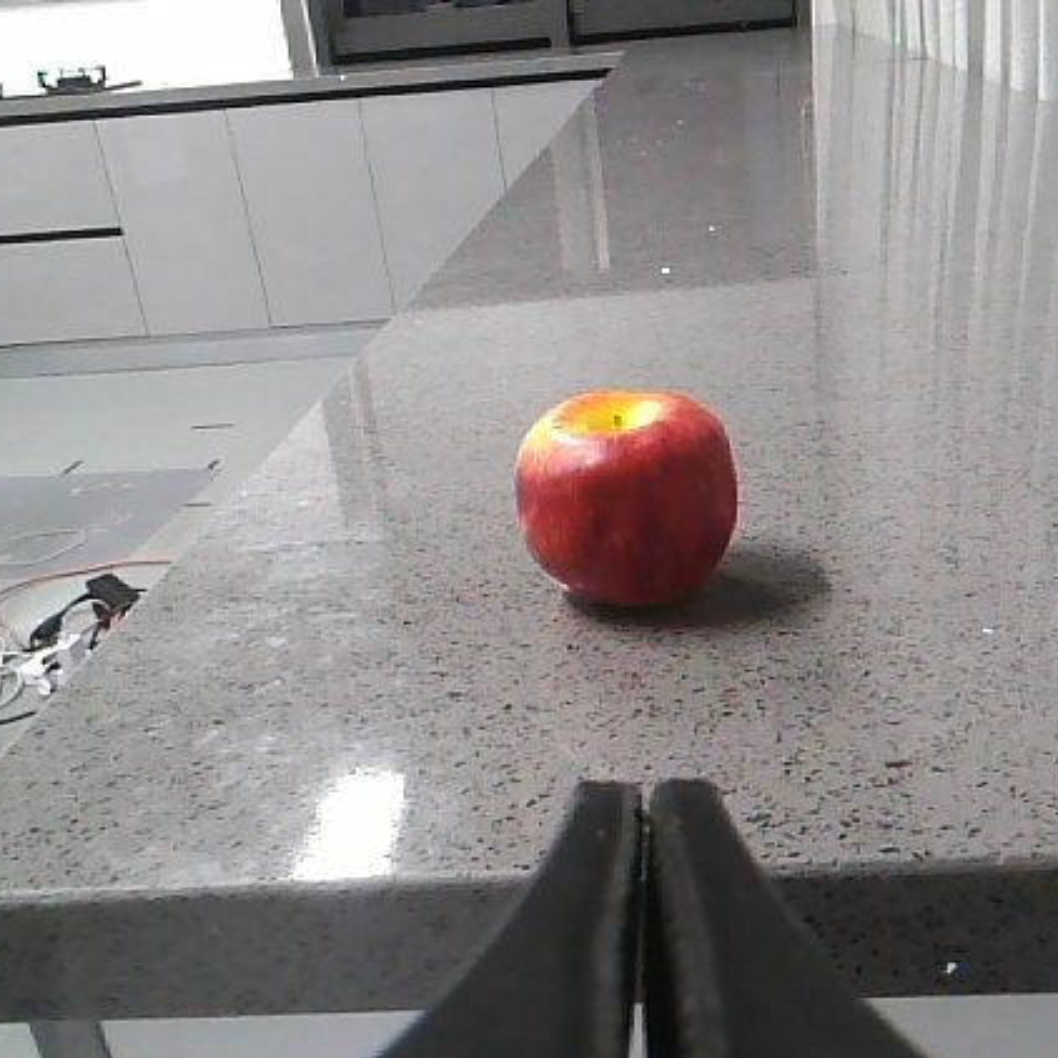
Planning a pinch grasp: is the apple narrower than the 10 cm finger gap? Yep
